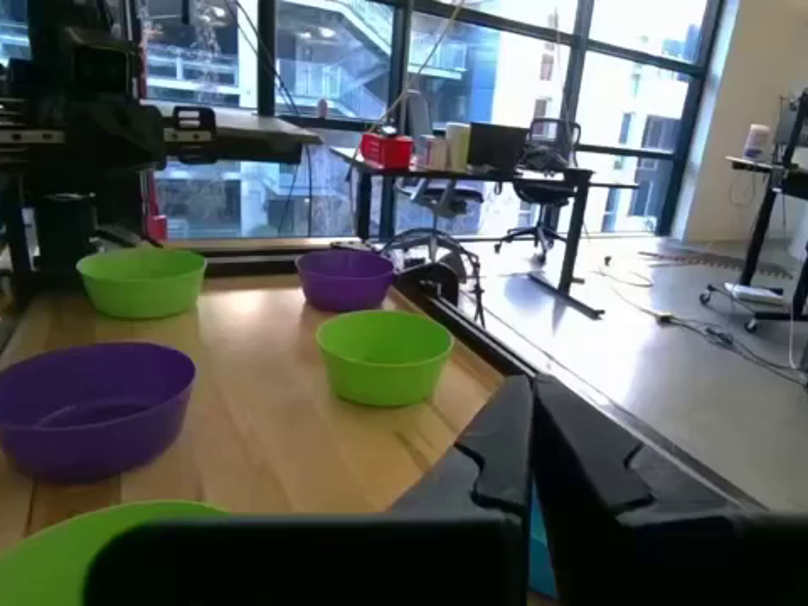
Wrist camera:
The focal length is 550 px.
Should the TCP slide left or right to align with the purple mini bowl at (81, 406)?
left
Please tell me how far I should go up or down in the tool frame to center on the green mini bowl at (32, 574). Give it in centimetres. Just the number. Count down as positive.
13.1
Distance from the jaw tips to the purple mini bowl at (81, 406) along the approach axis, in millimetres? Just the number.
241
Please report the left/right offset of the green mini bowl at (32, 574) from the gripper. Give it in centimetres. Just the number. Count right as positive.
-20.0
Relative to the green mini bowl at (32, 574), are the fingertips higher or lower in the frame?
higher
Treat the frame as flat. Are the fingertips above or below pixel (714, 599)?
above
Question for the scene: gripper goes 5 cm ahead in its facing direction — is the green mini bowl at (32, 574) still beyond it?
yes
